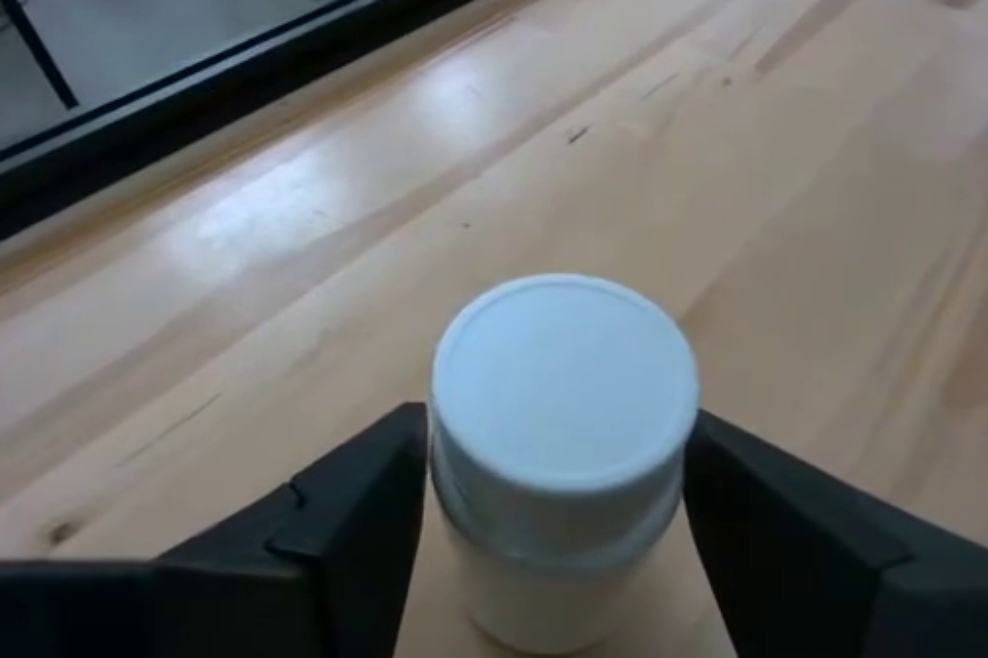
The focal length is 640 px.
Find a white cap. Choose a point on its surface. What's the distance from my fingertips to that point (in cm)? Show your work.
Where the fingertips would meet: pixel (562, 442), depth ≈ 11.0 cm
White cap: pixel (567, 377), depth ≈ 8.6 cm
Forward = object depth − fingertip depth = 8.6 − 11.0 = -2.4 cm
Right of the fingertips ≈ -0.2 cm
Down from the fingertips ≈ -1.3 cm
Total distance = √(forward² + right² + down²) = √((-2.4)² + (-0.2)² + (-1.3)²) = 2.7 cm
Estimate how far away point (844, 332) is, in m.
0.178
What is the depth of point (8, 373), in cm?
17.5
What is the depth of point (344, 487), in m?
0.074
